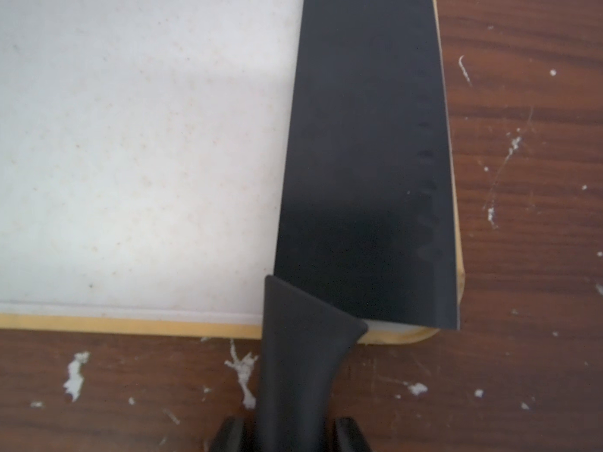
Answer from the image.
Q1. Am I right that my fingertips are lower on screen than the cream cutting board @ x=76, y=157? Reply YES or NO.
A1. YES.

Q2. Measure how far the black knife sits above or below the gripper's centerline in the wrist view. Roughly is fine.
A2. In the gripper's frame, the black knife sits relative to its pointing line, up or down, at 3 inches up.

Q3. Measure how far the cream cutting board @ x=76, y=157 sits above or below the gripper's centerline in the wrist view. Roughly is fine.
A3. In the gripper's frame, the cream cutting board sits relative to its pointing line, up or down, at 3 inches up.

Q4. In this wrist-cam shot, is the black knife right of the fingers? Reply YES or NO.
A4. YES.

